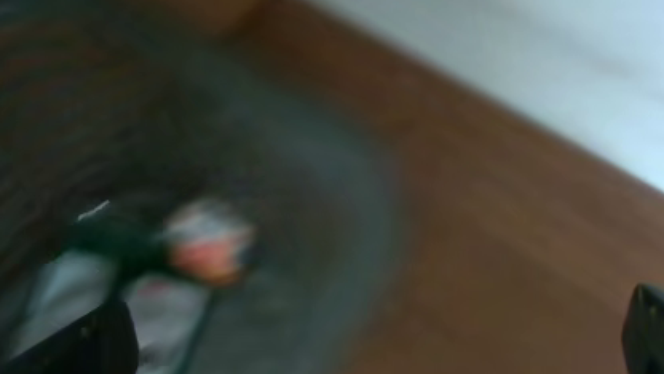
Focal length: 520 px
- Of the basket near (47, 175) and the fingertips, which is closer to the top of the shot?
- The basket near (47, 175) is closer to the top edge than the fingertips.
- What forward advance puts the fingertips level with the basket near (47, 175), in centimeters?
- 27.2 cm or so.
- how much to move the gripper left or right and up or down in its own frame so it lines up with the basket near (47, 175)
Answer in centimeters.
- The alignment correction needed for the basket near (47, 175) in the gripper's frame is 24.6 cm to the left and 12.3 cm down.
